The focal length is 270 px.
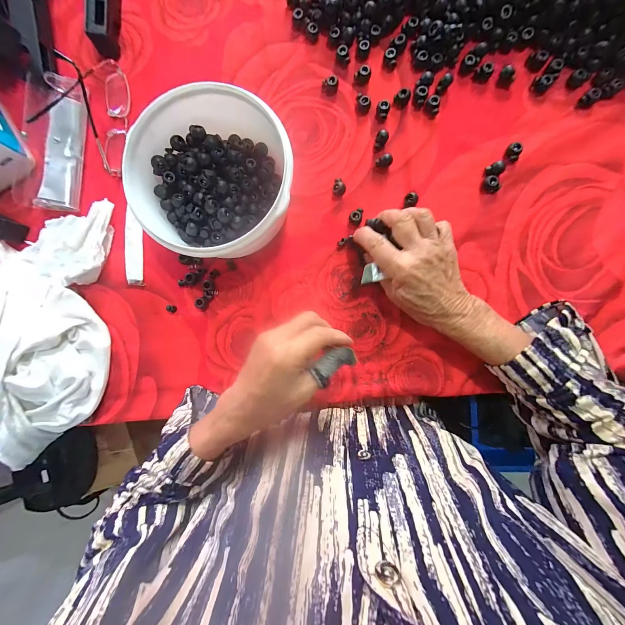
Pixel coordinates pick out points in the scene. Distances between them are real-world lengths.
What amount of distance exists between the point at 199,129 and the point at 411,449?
1.246ft

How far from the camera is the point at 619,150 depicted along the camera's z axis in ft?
0.982

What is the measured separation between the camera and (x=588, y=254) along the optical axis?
29.9 cm

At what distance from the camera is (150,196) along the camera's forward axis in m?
0.292

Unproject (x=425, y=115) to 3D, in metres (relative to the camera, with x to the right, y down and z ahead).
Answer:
(0.131, -0.229, 0.315)

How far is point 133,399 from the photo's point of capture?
0.334 meters

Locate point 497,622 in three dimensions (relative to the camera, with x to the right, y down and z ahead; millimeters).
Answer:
(91, 152, 133)

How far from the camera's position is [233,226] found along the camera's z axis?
299 mm

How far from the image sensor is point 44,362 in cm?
29.9

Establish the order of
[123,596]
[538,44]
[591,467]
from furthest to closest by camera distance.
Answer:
[538,44] → [591,467] → [123,596]

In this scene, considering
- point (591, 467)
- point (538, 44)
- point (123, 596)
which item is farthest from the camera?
point (538, 44)

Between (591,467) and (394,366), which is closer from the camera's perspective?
(591,467)

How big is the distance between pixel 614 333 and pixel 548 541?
24.4 cm

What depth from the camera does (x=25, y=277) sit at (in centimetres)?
31.3

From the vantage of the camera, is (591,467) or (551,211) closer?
(591,467)

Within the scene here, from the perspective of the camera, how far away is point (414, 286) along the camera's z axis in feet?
0.859

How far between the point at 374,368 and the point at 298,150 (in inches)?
10.80

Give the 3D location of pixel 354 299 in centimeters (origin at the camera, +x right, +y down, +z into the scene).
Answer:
(5.0, -1.6, 32.5)

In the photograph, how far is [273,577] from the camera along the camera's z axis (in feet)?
0.529

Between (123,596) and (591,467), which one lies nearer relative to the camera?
(123,596)

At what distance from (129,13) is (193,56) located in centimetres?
9.7

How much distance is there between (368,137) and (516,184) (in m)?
0.178

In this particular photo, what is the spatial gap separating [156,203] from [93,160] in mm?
137
